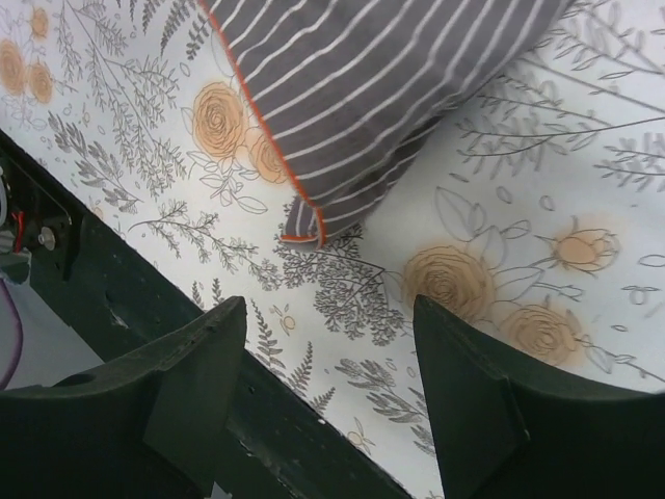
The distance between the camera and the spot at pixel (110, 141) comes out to 10.6 inches.
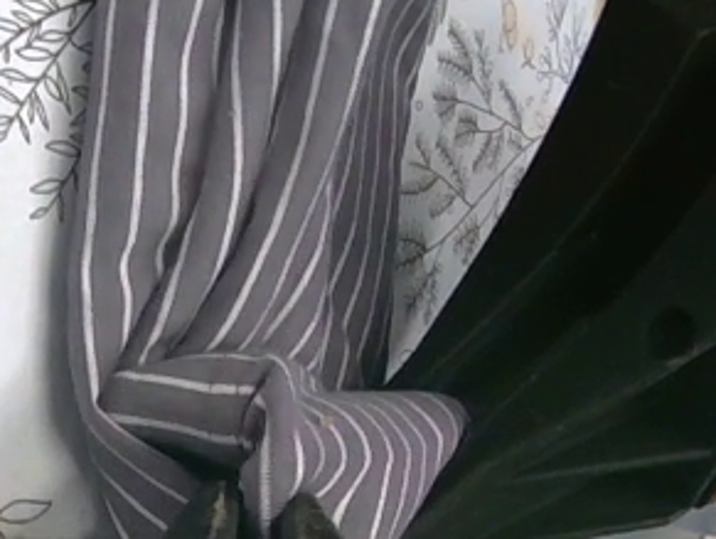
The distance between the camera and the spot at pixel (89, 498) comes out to 6.0 inches.
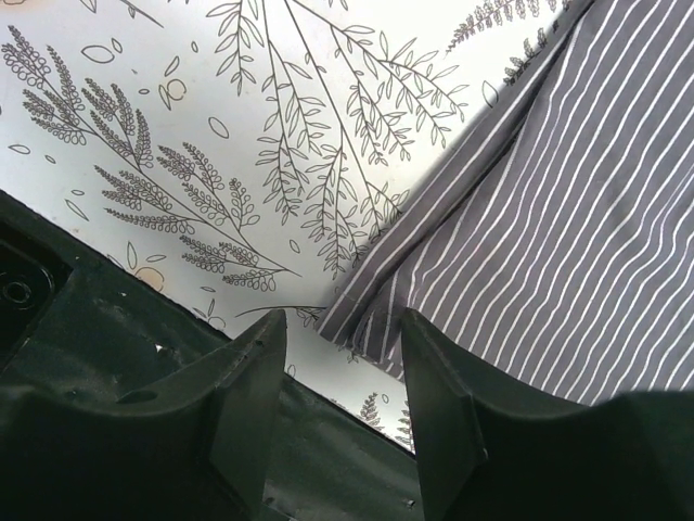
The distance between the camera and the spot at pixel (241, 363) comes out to 3.7 inches.
